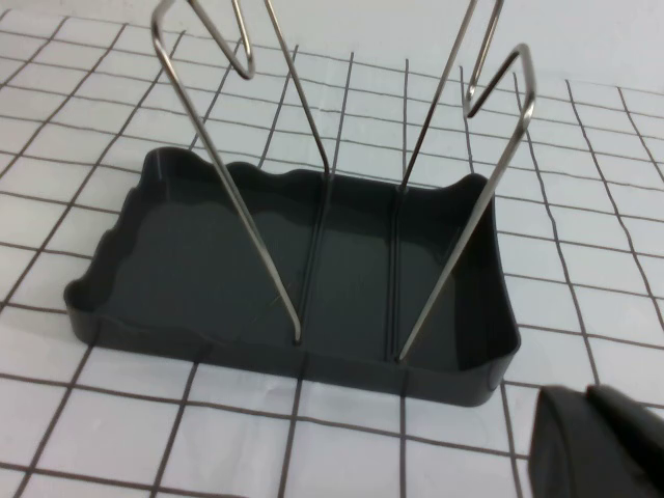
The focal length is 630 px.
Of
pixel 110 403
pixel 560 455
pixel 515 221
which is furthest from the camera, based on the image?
pixel 515 221

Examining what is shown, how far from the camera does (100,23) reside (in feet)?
1.820

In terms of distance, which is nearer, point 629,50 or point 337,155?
point 337,155

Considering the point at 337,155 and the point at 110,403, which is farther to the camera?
the point at 337,155

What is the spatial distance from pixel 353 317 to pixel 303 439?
0.079 metres

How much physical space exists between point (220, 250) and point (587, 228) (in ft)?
0.822

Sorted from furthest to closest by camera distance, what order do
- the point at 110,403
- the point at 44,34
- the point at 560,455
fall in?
the point at 44,34
the point at 110,403
the point at 560,455

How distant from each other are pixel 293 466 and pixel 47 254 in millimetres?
179

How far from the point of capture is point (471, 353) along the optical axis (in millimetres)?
330

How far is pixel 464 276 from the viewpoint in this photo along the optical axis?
1.218 feet

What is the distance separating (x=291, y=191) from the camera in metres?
0.407

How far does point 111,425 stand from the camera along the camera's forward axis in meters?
0.275

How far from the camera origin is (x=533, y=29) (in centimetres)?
57.2

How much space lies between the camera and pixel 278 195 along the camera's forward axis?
407 millimetres

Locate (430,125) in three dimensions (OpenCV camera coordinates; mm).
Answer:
(81, -112, 510)

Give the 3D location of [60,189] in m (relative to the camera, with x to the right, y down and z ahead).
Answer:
(-0.163, -0.045, 0.385)

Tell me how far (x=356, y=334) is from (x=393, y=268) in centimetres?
6.0

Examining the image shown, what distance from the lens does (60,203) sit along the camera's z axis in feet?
1.231

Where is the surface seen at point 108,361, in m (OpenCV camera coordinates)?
(-0.104, 0.047, 0.298)

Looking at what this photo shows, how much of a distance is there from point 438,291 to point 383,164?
13.5 cm

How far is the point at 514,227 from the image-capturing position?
0.423 m

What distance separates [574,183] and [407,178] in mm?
135

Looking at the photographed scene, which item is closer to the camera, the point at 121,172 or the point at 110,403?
the point at 110,403
